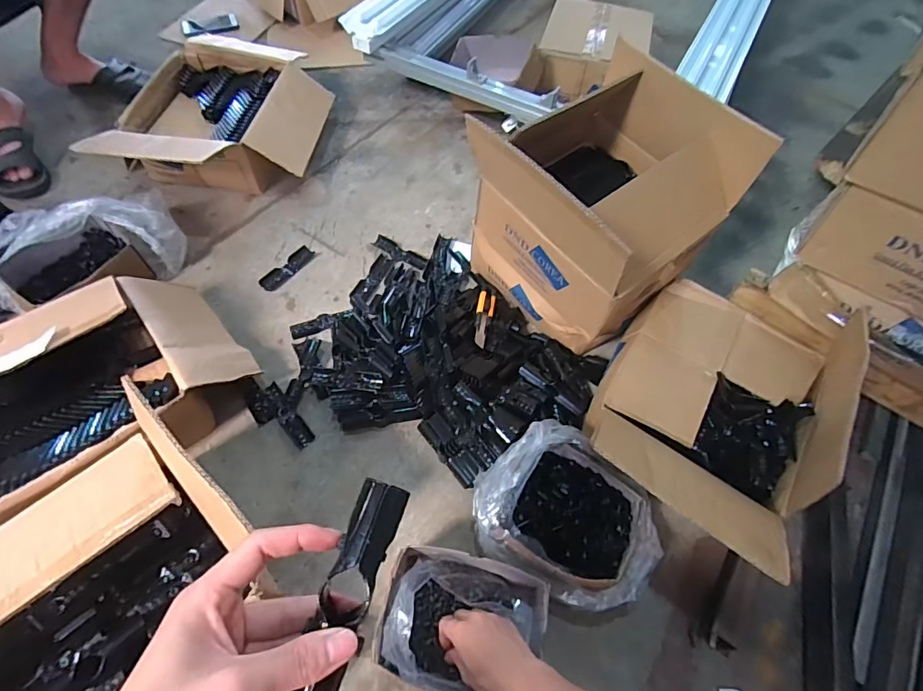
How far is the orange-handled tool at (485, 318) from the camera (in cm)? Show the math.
Edge pixels: (488, 291), (479, 347)
Real size parallel to the image plane ≈ 10.5 cm
Size in the image = √((488 - 479)² + (347 - 291)²) = 57 px
Focal length ≈ 480 px
Depth = focal length · real size / size in the image = 480 · 10.5 / 57 = 88.4 cm
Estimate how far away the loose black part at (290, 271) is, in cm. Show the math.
Edge pixels: (263, 289), (311, 250)
Real size parallel to the image plane ≈ 12.8 cm
Size in the image = √((311 - 263)² + (289 - 250)²) = 62 px
Depth = focal length · real size / size in the image = 480 · 12.8 / 62 = 99.1 cm
